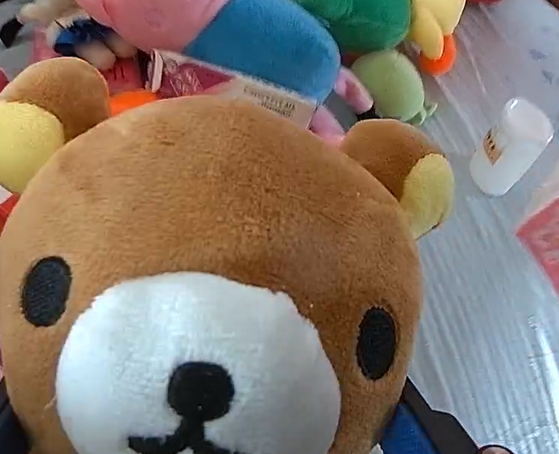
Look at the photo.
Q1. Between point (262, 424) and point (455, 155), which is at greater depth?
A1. point (455, 155)

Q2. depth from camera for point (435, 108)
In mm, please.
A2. 401 mm

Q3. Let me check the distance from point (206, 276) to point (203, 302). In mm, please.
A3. 5 mm

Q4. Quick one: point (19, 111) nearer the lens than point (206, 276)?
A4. nope

